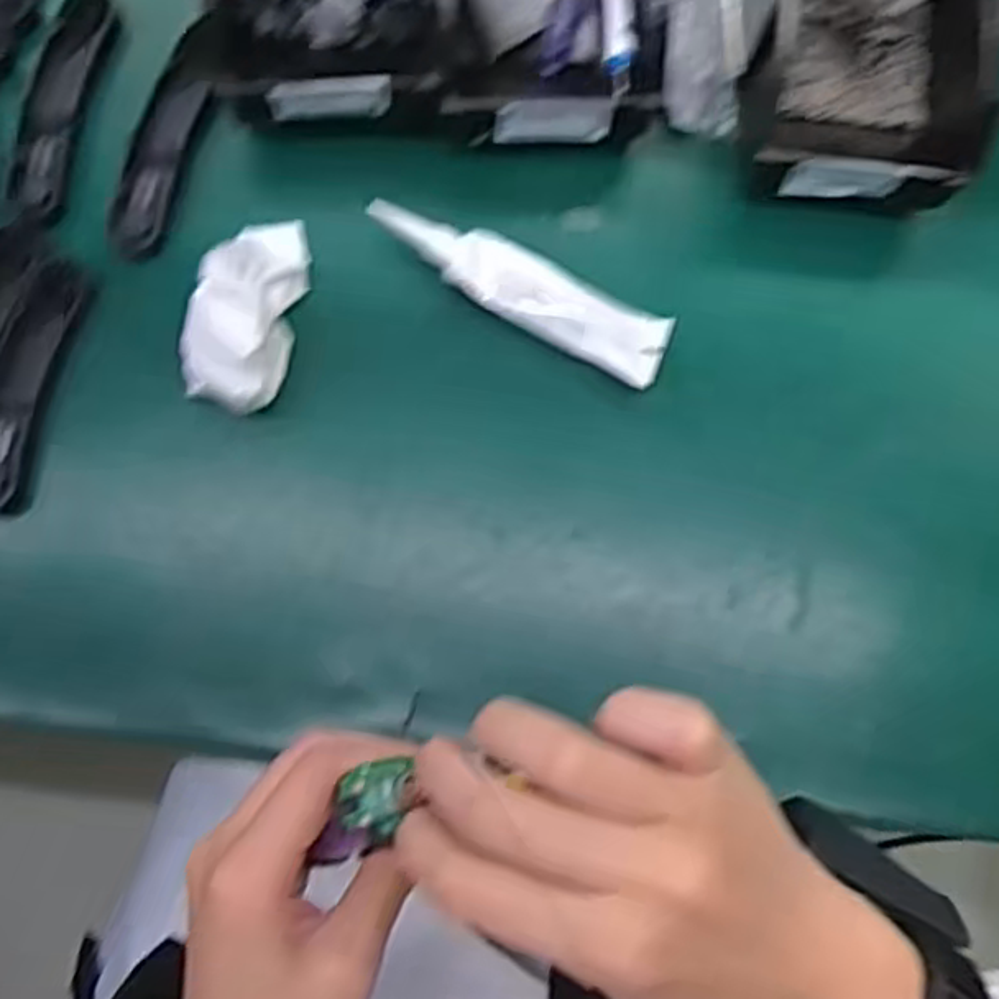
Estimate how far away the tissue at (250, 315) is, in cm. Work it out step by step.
Endpoints: (291, 220), (240, 414)
True size ≈ 9.2 cm
Size in pixels = √((291 − 240)² + (414 − 220)²) = 201 px
Focal length ≈ 1040 px
Depth = focal length × true size / size in pixels = 1040 × 9.2 / 201 = 47.6 cm
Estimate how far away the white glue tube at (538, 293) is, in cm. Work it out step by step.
Endpoints: (366, 208), (665, 356)
True size ≈ 16.0 cm
Size in pixels = √((665 − 366)² + (356 − 208)²) = 334 px
Depth = focal length × true size / size in pixels = 1040 × 16.0 / 334 = 49.8 cm
